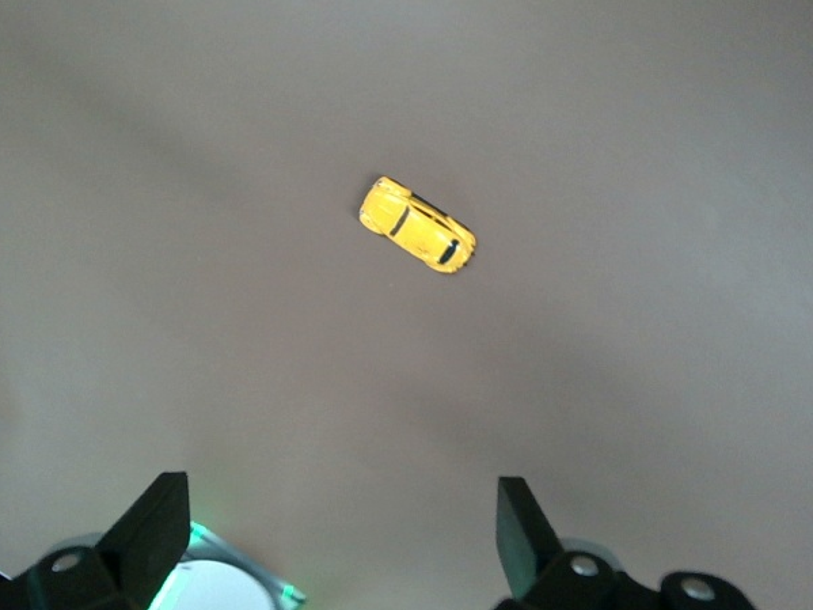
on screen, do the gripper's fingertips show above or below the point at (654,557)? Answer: above
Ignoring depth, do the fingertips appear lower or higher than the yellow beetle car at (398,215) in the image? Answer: lower
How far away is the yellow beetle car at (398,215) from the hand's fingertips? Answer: 32 centimetres
